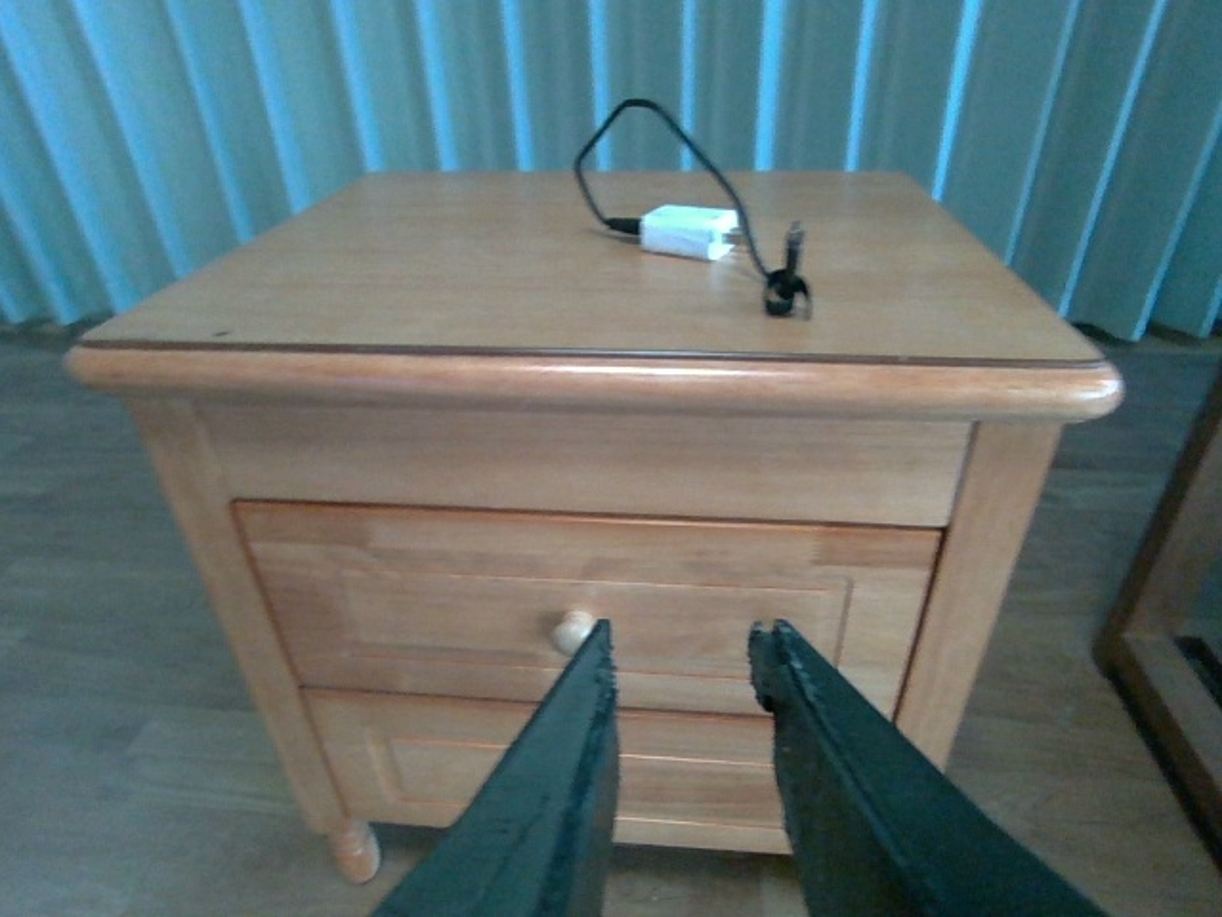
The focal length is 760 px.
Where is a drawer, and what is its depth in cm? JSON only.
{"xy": [392, 600], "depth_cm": 44.0}
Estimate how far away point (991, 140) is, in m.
1.313
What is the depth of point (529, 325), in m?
0.367
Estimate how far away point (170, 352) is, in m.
0.359
